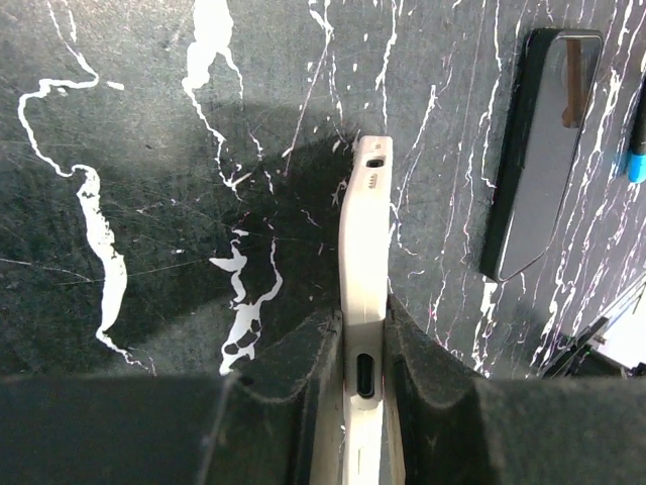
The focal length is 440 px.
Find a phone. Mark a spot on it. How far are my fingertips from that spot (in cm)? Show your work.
Where the fingertips would meet: pixel (362, 298), depth: about 14.9 cm
Phone: pixel (563, 51), depth: about 22.6 cm
Ahead = object depth - fingertip depth = 22.6 - 14.9 = 7.7 cm
Right of the fingertips: about 10.4 cm
Down from the fingertips: about -12.0 cm
Straight-line distance = sqrt(ahead^2 + right^2 + down^2) = sqrt(7.7^2 + 10.4^2 + (-12.0)^2) = 17.6 cm
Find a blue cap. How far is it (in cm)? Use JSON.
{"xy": [640, 161], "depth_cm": 41.5}
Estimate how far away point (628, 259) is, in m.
0.61
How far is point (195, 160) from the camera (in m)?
0.12
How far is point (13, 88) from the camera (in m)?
0.09
